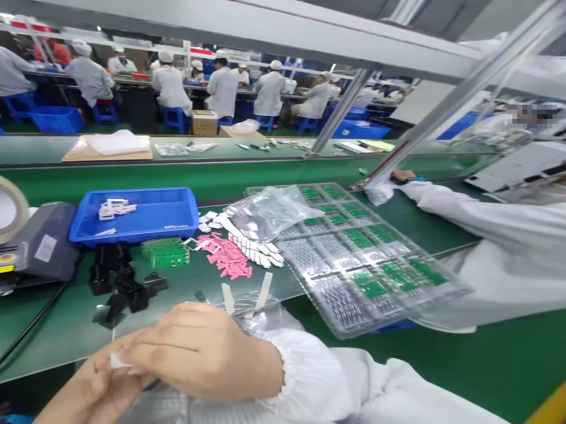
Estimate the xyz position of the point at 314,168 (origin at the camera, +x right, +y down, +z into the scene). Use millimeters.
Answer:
(163, -333, 1132)

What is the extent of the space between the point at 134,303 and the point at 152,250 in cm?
13.1

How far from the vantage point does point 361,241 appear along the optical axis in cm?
62.0

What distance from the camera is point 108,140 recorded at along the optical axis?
2.094 feet

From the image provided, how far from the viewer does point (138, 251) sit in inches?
13.05

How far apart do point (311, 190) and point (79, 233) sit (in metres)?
0.706

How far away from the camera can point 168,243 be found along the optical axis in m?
0.363

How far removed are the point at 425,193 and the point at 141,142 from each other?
4.084 feet

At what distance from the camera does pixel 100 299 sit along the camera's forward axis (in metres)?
0.252

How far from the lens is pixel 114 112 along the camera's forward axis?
2.269m

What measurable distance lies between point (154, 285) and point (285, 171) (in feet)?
3.037

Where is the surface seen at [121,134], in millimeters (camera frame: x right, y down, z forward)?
(-787, -523, 718)

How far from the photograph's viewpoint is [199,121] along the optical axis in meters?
2.719

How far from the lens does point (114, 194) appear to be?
14.45 inches

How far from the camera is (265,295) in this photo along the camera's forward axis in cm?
37.7

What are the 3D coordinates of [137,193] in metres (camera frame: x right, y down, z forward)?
(-0.380, -0.066, 0.401)
